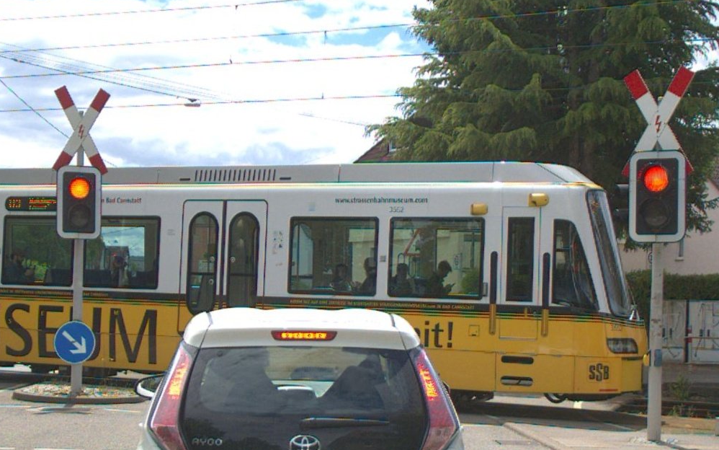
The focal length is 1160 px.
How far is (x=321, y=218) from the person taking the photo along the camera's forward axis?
18.5 metres

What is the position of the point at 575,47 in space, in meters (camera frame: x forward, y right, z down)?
(28.47, 5.16, -4.03)

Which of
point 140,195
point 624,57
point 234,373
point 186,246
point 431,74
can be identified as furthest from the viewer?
point 431,74

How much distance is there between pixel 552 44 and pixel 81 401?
603 inches

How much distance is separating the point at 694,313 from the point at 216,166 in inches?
499

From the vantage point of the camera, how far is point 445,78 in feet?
94.4

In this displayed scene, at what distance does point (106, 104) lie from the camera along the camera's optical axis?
17.2 meters

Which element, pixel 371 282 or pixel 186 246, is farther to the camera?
pixel 186 246

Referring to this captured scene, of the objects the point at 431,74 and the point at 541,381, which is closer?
the point at 541,381

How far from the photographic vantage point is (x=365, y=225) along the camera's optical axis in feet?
68.2

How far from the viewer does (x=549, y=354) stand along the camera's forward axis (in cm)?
1728

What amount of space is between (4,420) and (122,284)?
25.7 ft

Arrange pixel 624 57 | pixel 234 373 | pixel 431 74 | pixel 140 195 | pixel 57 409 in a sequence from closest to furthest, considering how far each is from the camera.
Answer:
pixel 234 373 < pixel 57 409 < pixel 140 195 < pixel 624 57 < pixel 431 74

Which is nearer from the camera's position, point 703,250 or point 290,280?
point 290,280

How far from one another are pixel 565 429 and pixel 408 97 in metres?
14.3

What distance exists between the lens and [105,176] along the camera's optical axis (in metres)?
17.2

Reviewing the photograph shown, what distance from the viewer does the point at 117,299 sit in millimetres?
19634

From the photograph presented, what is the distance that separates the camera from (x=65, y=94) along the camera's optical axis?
17.0m

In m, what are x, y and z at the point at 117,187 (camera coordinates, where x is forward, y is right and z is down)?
(19.86, -4.15, -0.61)

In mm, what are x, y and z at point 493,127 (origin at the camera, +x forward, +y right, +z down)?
(26181, 2972, -2060)

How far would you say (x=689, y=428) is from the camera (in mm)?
16608

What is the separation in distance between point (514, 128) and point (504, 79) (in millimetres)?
2779

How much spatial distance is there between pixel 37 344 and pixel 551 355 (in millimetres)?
8974
